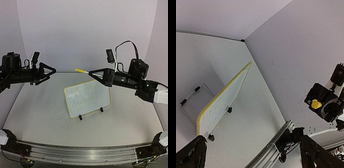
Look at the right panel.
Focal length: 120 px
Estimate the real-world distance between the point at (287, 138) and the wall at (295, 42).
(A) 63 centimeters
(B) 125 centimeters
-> (A)
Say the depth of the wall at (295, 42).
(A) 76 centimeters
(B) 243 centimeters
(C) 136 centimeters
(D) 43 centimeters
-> (A)
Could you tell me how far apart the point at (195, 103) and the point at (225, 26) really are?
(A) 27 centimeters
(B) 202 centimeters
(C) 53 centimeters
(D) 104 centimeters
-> (C)
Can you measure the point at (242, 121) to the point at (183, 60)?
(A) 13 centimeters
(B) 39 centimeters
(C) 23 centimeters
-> (B)
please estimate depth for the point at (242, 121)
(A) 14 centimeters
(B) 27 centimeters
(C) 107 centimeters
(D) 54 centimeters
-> (D)
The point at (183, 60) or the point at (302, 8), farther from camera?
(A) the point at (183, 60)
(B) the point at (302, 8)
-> (B)
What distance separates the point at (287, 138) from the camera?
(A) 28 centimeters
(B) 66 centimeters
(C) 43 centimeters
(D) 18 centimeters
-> (B)
